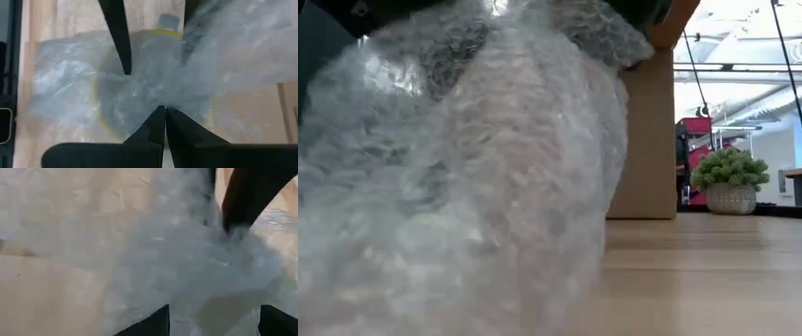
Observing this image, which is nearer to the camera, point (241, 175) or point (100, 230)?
point (241, 175)

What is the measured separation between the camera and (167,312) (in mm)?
98

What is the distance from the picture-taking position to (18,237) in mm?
265

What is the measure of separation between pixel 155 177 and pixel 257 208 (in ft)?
0.814

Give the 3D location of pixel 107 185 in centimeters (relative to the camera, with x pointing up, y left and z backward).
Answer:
(7.7, 4.6, -32.7)

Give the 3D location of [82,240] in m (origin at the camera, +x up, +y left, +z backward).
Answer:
(0.010, 0.061, -0.264)

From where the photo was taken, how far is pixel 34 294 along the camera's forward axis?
0.228 meters

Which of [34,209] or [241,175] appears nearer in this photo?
[241,175]

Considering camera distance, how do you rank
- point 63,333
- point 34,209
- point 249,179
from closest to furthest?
point 249,179 < point 63,333 < point 34,209

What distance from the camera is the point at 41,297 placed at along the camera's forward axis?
0.226 m

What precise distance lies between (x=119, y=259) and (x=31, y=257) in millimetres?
78

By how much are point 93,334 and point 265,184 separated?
0.538 feet

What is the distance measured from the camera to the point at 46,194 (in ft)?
1.007

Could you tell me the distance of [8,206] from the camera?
28.9 cm

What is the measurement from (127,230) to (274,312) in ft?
0.636

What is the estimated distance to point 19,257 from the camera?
0.825 ft

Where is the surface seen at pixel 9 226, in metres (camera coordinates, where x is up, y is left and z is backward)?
(0.023, 0.129, -0.272)

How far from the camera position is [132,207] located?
0.985 ft

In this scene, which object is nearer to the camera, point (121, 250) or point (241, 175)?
point (241, 175)

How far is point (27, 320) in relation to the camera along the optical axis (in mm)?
212

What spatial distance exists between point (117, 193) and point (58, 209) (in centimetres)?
6.6

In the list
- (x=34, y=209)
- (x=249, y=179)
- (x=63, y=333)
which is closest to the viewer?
(x=249, y=179)

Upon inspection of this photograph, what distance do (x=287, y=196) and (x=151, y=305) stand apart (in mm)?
263
